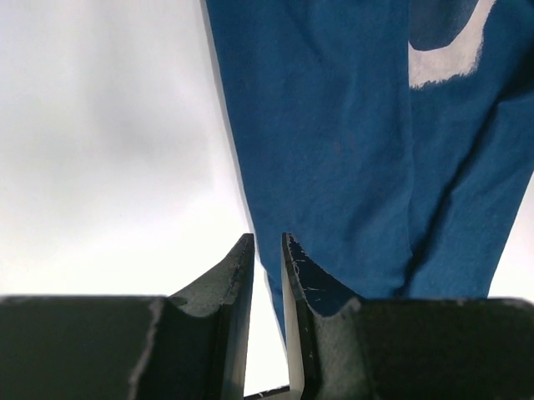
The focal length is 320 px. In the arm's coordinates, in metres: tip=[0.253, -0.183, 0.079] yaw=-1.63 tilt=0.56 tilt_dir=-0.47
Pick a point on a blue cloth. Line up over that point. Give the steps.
Blue cloth: at (397, 181)
Where the gripper would land: (238, 192)
Error right in the image ≈ 0.113 m
Error up in the image ≈ 0.003 m
Image right, in the arm's axes = (cos(yaw), sin(yaw)) = (cos(-1.63), sin(-1.63)) = (-0.059, -0.998)
Image up, in the arm's axes = (-sin(yaw), cos(yaw)) = (0.998, -0.059)
Move = error right * image right + error up * image up = 0.113 * (-0.059, -0.998) + 0.003 * (0.998, -0.059) = (-0.004, -0.113) m
Goal = tip + move = (0.253, -0.183) + (-0.004, -0.113) = (0.249, -0.296) m
Length of the move = sqrt((-0.004)^2 + (-0.113)^2) = 0.113 m
Lined up before moving (within 0.02 m)? 0.113 >= 0.02, so no
